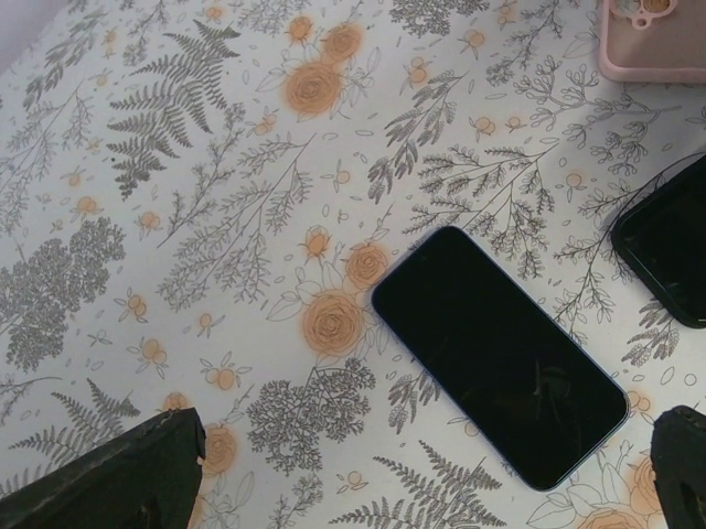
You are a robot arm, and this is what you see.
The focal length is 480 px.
- What's the phone seen at column 523, row 380's width?
- For the phone seen at column 523, row 380, the width is 7.0 cm.
- how far is the pink case seen at column 670, row 52 from the phone seen at column 523, row 380 in real life
- The estimated distance from the pink case seen at column 670, row 52 to the phone seen at column 523, row 380 is 22.5 cm.
- Sanity check: how long is the phone seen at column 523, row 380 really?
- Along its longest axis, the phone seen at column 523, row 380 measures 14.6 cm.
- i need the depth for the pink case seen at column 670, row 52
- From the look of it, the pink case seen at column 670, row 52 is 29.8 cm from the camera.
